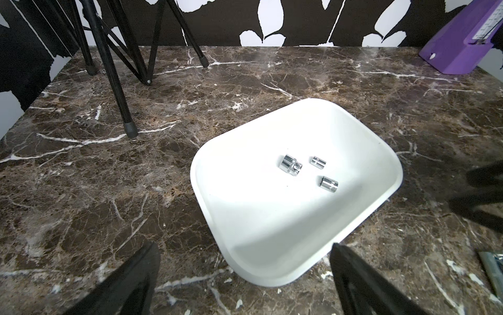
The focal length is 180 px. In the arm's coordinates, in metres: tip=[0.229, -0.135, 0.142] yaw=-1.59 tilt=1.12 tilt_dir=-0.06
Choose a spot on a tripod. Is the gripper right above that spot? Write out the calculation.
Tripod: pixel (144, 72)
Where the gripper would land: (241, 268)
Gap right in the picture ≈ -0.200 m
Gap up in the picture ≈ 0.319 m
Picture right, in the arm's axes = (cos(yaw), sin(yaw)) = (cos(-1.59), sin(-1.59)) = (-0.019, -1.000)
Picture up, in the arm's axes = (-sin(yaw), cos(yaw)) = (1.000, -0.019)
Move = gap right · picture right + gap up · picture up = -0.200 · (-0.019, -1.000) + 0.319 · (1.000, -0.019) = (0.323, 0.194) m
New position = tip + move = (0.229, -0.135) + (0.323, 0.194) = (0.552, 0.059) m
Length of the move = √(0.323² + 0.194²) = 0.377 m
Lined up (within 0.02 m)? 0.377 ≥ 0.02, so no
